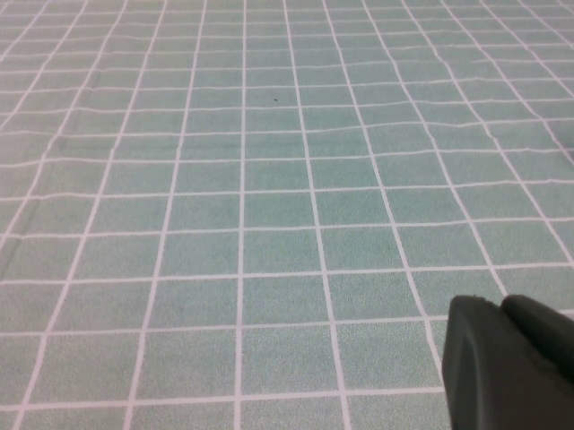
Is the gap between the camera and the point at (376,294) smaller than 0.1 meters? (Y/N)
N
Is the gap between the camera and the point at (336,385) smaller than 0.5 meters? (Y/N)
Y
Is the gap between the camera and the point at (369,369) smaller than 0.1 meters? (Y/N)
N
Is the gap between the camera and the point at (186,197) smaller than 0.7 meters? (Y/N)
Y
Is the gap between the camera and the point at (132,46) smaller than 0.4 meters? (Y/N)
N
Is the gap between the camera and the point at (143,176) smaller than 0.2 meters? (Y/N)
N
